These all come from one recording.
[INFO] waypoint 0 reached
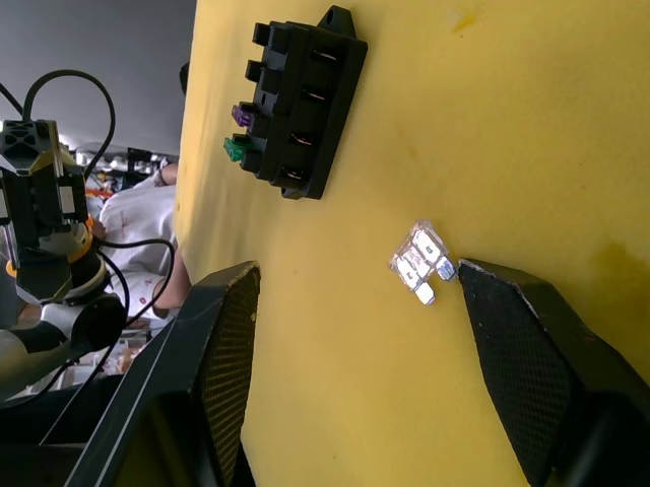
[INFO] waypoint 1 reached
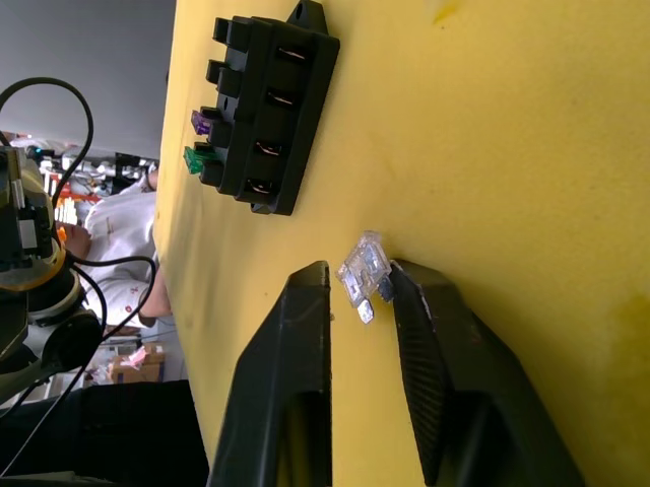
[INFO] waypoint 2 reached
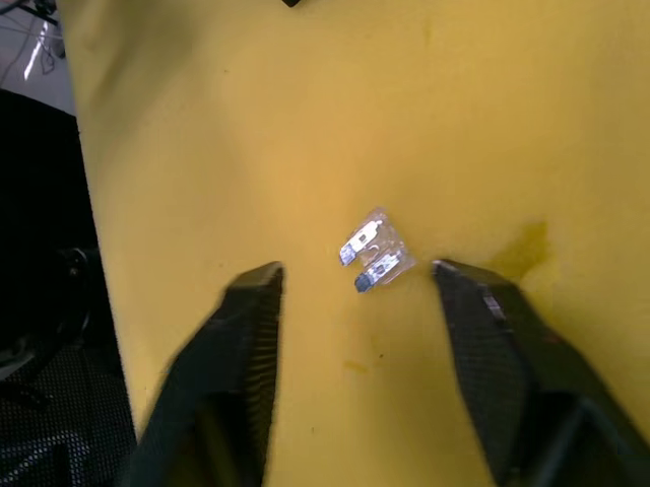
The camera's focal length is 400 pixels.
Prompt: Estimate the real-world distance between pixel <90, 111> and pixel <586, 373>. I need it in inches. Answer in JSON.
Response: {"answer_in": 12.2}

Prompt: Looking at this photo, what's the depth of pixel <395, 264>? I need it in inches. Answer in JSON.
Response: {"answer_in": 4.5}

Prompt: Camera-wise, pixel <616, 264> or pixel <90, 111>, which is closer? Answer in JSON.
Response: {"answer": "pixel <616, 264>"}

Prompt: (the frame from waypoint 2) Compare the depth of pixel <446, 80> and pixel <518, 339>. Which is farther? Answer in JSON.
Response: {"answer": "pixel <446, 80>"}

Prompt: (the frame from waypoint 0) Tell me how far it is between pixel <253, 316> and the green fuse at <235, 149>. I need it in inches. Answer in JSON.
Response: {"answer_in": 3.6}

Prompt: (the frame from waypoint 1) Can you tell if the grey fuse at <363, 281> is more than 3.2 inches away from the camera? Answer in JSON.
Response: {"answer": true}

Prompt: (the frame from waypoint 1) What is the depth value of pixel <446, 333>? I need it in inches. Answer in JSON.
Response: {"answer_in": 2.7}

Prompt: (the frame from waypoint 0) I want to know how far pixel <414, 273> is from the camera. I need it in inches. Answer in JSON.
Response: {"answer_in": 4.6}

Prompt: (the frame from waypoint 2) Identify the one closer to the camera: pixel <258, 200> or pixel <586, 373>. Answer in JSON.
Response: {"answer": "pixel <586, 373>"}

